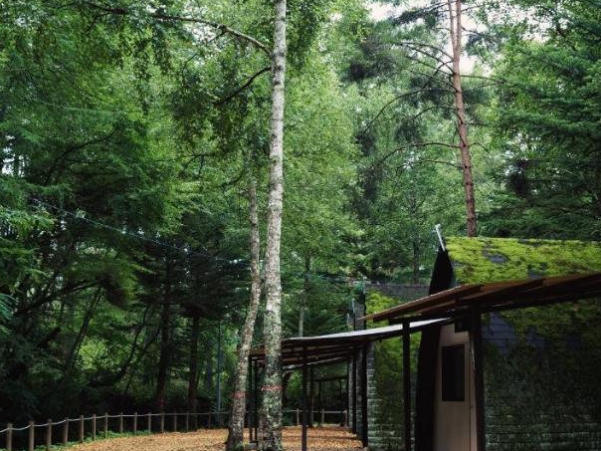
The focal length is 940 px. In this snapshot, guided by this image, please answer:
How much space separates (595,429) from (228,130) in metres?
10.7

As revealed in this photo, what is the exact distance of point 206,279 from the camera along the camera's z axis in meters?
36.9

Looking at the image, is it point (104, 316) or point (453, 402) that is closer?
point (453, 402)

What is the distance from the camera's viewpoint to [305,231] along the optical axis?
32.4 meters

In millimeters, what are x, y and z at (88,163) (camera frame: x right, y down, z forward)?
(-6061, -1794, 28212)

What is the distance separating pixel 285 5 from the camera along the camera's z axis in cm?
1837

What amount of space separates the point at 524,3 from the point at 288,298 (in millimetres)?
15335

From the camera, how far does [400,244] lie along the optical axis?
138 ft

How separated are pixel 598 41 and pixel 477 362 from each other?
36.7 ft

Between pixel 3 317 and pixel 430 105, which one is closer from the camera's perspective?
pixel 3 317

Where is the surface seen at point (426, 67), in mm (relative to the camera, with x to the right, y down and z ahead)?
(4978, -6277, 36786)

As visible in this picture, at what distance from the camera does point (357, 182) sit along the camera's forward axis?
3868cm

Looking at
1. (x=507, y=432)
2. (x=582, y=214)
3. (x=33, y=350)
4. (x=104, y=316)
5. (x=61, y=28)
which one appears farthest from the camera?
(x=104, y=316)

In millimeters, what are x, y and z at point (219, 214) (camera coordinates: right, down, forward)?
(-2927, -411, 35307)

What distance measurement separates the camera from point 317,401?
4278cm

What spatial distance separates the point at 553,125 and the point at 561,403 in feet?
18.5

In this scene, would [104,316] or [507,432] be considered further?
[104,316]

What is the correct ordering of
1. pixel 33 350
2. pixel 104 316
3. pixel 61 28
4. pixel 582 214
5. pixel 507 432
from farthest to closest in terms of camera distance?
1. pixel 104 316
2. pixel 33 350
3. pixel 582 214
4. pixel 61 28
5. pixel 507 432

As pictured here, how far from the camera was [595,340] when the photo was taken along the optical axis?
15.9m

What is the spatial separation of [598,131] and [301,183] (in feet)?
53.6

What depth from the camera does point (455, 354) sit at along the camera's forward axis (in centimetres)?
1742

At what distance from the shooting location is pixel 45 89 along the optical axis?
2497 centimetres

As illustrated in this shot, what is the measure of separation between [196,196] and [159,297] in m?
6.30
